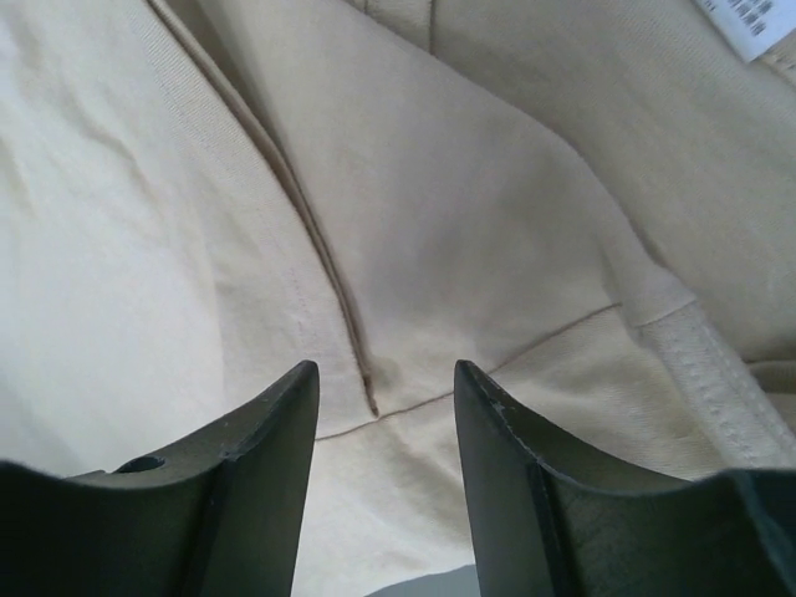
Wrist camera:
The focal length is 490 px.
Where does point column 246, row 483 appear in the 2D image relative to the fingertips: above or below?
Point column 246, row 483 appears below the fingertips in the 2D image.
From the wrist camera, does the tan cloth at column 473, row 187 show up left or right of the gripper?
Easy: right.
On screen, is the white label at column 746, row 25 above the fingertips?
Yes.
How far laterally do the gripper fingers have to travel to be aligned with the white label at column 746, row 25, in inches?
It comes to 2.7 inches to the right.
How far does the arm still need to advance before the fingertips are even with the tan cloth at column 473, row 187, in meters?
Something like 0.028 meters.
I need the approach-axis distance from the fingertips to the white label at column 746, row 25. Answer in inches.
0.7 inches forward.
